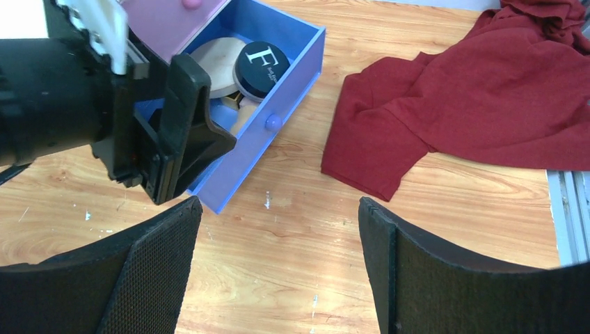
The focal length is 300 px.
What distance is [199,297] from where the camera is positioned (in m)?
0.368

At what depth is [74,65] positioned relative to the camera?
0.464 ft

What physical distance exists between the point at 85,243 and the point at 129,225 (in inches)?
2.39

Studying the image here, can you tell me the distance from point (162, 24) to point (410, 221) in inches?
14.45

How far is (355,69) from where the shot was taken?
19.35 inches

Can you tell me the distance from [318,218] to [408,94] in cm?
22.8

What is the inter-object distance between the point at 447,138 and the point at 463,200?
0.293 feet

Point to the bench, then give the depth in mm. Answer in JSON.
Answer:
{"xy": [445, 229], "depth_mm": 387}

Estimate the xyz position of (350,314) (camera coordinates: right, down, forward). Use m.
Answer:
(0.069, 0.177, 0.354)

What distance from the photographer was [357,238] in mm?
388

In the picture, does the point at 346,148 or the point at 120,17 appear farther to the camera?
the point at 346,148

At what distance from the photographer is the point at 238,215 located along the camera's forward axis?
1.332ft

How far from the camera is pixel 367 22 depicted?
0.531 meters

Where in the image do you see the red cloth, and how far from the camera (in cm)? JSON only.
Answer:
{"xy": [473, 104], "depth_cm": 44.3}

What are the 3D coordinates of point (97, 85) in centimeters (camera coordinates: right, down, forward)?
(-9.6, -3.9, 14.6)

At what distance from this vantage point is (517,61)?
0.434m

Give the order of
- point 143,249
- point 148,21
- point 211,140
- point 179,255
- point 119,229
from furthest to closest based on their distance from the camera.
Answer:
point 119,229, point 148,21, point 211,140, point 179,255, point 143,249

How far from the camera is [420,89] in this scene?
0.427m

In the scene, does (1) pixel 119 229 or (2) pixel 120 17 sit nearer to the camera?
(2) pixel 120 17
